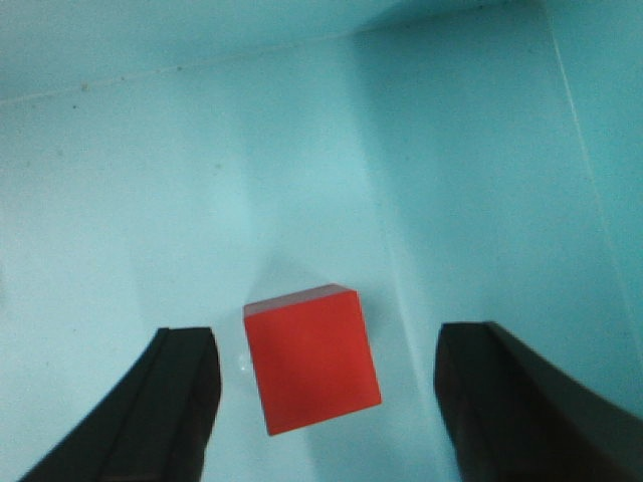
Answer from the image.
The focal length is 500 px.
**Find the depth of the surface at (471,329). Use m.**
0.107 meters

**Find the depth of the red cube at pixel (312,359). Use m.**
0.151 meters

**Find the depth of the pale cyan bin at pixel (202,181). Use m.**
0.184 meters

**Find the depth of the surface at (15,345). Use m.**
0.171 meters

**Find the depth of the surface at (426,170). Use m.**
0.198 meters

